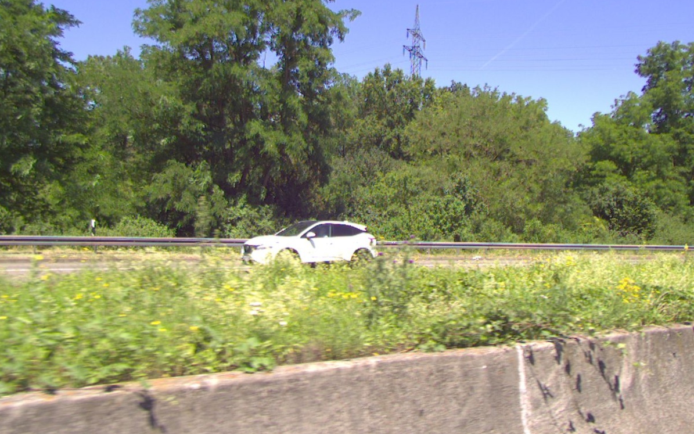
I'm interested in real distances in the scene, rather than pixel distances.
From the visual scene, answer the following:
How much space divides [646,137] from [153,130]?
4476 cm

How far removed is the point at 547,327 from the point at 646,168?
2349 inches

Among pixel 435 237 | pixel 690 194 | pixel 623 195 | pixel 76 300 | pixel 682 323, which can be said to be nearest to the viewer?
pixel 76 300

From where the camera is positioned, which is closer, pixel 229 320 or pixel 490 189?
pixel 229 320

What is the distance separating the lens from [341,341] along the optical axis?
9.78ft

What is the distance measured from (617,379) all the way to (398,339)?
175cm

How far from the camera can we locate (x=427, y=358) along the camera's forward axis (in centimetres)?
313

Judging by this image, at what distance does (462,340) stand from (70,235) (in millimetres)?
19035

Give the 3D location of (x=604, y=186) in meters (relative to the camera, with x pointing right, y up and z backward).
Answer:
(20.76, 2.31, -47.85)

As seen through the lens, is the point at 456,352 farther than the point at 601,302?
No

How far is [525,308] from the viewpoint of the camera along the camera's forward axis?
371 centimetres

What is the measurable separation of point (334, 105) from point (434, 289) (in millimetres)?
26806

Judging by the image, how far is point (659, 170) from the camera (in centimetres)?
5517

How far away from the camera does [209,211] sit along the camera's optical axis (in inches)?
988

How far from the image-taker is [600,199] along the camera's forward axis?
4715cm

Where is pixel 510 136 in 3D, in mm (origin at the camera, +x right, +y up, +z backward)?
(11699, 5574, -42319)

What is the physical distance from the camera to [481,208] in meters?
37.9

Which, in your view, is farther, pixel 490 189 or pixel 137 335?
pixel 490 189

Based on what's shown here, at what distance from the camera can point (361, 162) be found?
218 ft

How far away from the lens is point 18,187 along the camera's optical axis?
2521 cm

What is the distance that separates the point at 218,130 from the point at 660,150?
41.9 m

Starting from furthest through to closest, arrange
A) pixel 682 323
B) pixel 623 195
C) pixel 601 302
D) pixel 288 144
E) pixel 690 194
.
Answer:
pixel 690 194 > pixel 623 195 > pixel 288 144 > pixel 682 323 > pixel 601 302

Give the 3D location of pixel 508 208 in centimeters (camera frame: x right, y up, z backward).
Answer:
(1200, 63, -4373)
